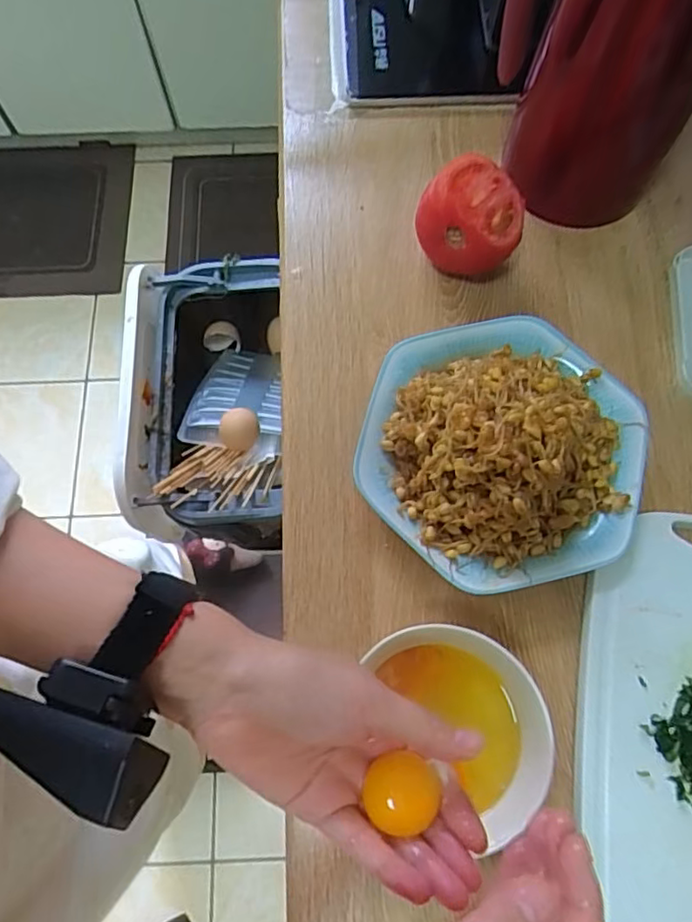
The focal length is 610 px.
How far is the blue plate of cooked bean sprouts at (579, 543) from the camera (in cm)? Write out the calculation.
Endpoints: (353, 457), (647, 457)
True span ~ 20.6 cm
Apparent span = 647 - 353 = 294 px
Depth = focal length * true span / apparent span = 610 * 20.6 / 294 = 42.7 cm
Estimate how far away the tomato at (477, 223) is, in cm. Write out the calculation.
Endpoints: (469, 153), (469, 279)
True span ~ 10.1 cm
Apparent span = 279 - 153 = 126 px
Depth = focal length * true span / apparent span = 610 * 10.1 / 126 = 48.9 cm
